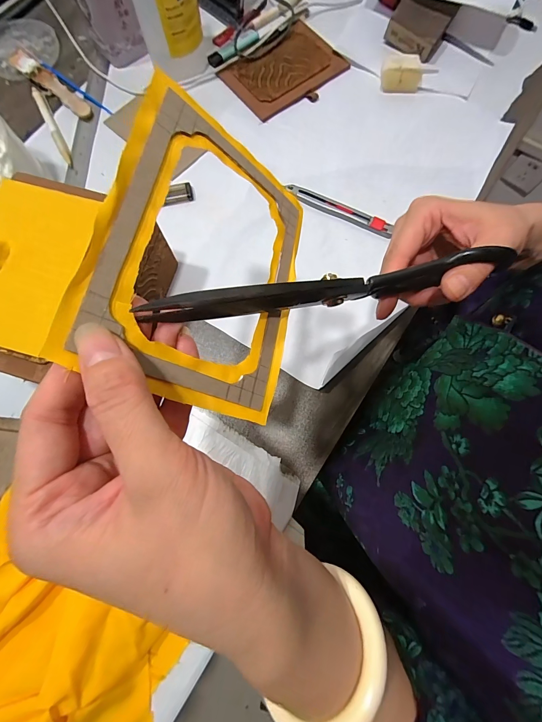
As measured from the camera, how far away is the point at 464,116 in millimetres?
432

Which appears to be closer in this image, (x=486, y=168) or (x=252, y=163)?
(x=252, y=163)

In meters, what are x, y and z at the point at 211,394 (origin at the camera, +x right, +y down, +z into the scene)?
(-0.029, 0.016, 0.158)

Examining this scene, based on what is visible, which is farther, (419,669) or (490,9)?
(490,9)

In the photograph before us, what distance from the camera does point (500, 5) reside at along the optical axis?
1.373ft

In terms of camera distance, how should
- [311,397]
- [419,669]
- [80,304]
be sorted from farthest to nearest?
[311,397], [419,669], [80,304]

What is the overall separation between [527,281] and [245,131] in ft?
1.232

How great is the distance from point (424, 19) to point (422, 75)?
0.095 m

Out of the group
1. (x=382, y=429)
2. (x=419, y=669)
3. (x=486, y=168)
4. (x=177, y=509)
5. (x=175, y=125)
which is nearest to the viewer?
(x=177, y=509)

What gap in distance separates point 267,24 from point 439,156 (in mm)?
329

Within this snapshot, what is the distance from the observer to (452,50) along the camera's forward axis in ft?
1.533

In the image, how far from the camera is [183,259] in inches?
15.09

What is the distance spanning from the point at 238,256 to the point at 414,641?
14.62 inches

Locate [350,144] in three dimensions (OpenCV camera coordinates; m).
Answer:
(0.105, -0.286, 0.424)

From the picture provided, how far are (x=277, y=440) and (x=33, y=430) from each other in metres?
0.249

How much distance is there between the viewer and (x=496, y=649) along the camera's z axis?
0.478 ft

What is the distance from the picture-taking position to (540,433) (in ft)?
0.556

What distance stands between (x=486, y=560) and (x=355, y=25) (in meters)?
0.681

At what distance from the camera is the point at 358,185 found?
405mm

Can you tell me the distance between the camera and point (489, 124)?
0.431 metres

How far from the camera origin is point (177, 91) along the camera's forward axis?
0.524 ft

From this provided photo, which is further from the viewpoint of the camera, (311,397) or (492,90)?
(492,90)

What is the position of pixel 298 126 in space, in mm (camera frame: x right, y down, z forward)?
(37, -315, 432)
